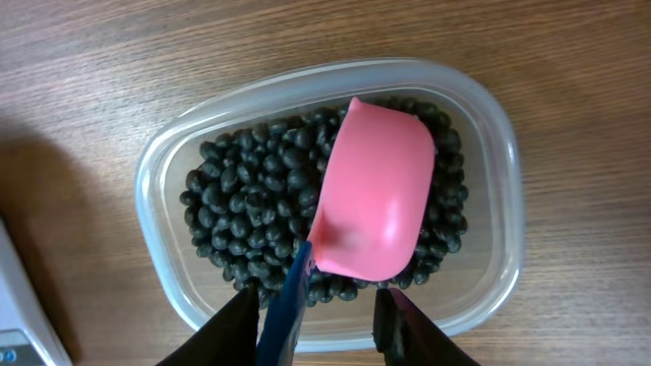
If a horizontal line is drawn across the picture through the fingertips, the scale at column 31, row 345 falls below it.
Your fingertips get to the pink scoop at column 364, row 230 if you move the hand 1.5 centimetres to the right, 0.6 centimetres up and 3.0 centimetres forward.
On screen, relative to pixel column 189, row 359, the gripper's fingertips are higher.
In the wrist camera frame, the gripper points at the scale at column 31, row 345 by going down.
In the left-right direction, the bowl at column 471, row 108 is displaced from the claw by 5.5 centimetres to the right.
